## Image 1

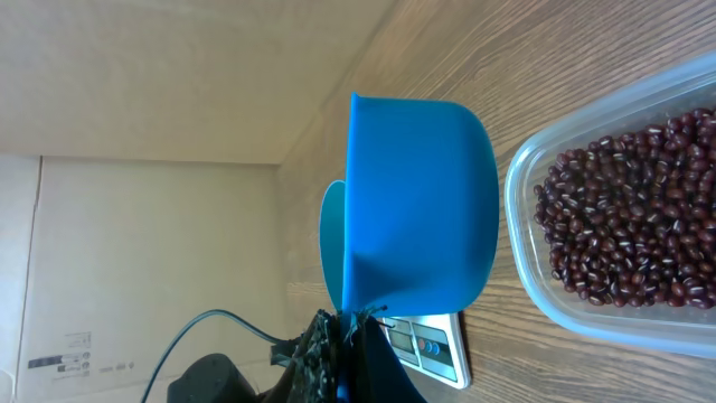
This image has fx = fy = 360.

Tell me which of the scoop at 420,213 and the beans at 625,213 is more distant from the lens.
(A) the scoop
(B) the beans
(B) the beans
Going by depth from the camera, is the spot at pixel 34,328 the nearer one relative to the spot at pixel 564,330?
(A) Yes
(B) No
(B) No
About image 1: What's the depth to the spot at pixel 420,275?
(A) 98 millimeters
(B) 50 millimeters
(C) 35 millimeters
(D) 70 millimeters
(A) 98 millimeters
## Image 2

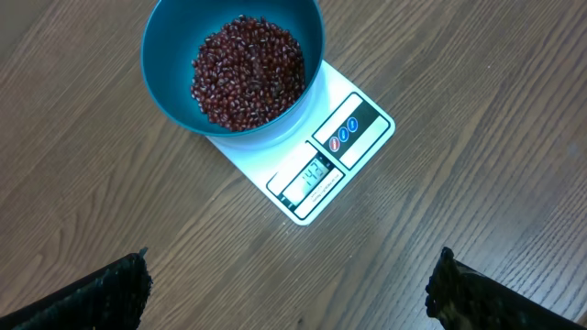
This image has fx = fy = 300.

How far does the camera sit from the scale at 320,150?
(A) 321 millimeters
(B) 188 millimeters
(A) 321 millimeters
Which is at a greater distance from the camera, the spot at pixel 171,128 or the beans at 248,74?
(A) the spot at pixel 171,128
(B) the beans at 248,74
(A) the spot at pixel 171,128
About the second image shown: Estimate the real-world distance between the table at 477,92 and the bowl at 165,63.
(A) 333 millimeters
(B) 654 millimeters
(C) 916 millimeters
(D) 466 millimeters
(A) 333 millimeters
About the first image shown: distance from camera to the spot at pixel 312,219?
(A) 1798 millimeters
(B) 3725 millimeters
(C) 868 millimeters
(C) 868 millimeters
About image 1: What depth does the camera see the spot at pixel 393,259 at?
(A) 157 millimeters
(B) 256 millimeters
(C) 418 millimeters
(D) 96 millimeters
(D) 96 millimeters
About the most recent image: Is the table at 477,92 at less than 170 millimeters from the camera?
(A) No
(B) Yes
(A) No
